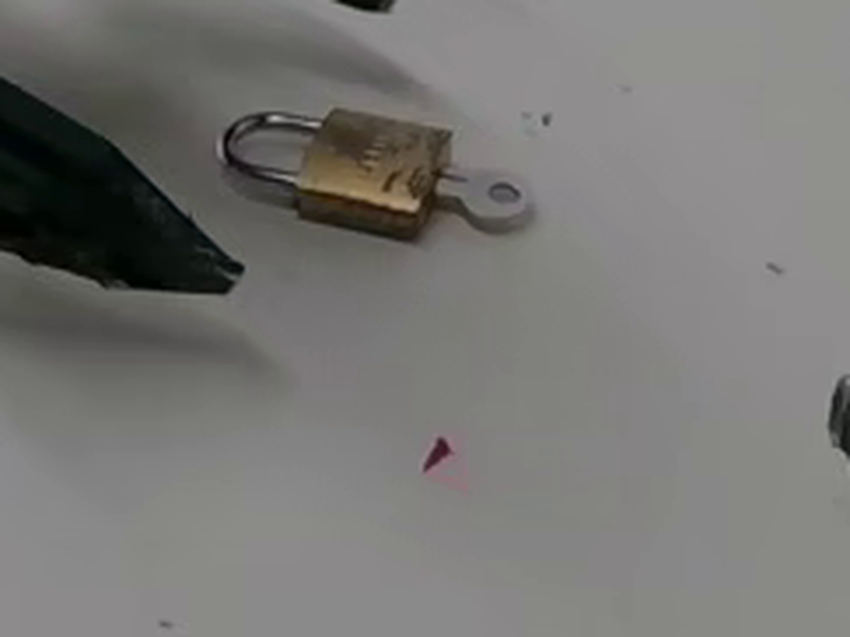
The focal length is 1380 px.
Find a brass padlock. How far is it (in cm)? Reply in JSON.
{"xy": [372, 169], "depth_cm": 22.9}
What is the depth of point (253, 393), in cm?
20.6
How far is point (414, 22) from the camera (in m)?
0.260
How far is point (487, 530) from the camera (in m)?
0.187
